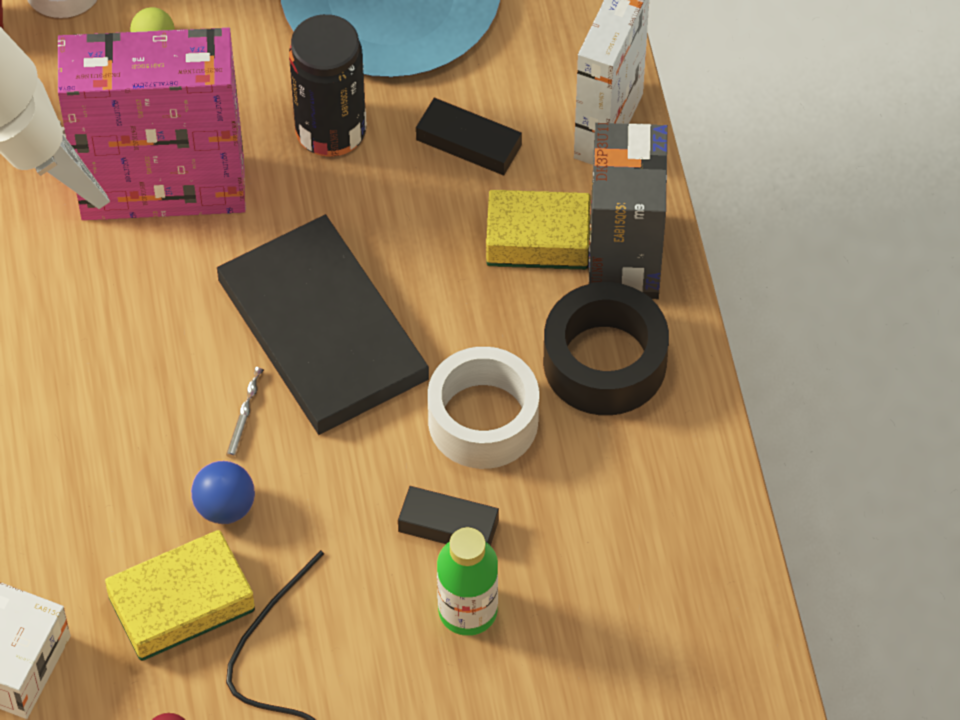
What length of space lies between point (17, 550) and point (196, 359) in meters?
0.250

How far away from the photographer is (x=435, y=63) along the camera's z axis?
10.757 ft

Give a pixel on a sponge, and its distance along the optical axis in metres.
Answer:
[180,595], 2.964 metres

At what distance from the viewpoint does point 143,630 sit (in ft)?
9.667

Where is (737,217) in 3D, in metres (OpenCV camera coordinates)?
(0.312, -0.173, 4.111)

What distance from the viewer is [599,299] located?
3104 mm

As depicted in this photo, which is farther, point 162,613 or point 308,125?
point 308,125

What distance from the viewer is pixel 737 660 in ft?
9.744

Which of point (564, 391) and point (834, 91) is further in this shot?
point (834, 91)

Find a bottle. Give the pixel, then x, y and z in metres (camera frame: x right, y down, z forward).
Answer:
(467,583), at (-0.011, 0.192, 2.904)

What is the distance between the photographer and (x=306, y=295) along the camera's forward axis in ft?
10.278

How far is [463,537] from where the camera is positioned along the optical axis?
2891 millimetres

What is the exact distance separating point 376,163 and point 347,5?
7.36 inches

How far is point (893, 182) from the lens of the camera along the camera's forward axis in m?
4.137

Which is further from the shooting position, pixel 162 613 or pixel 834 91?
pixel 834 91

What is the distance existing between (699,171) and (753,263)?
0.146m

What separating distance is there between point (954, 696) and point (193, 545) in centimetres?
113.6

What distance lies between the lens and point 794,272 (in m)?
4.071

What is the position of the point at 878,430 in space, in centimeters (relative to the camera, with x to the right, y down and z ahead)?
(46.6, 8.2, 395.9)
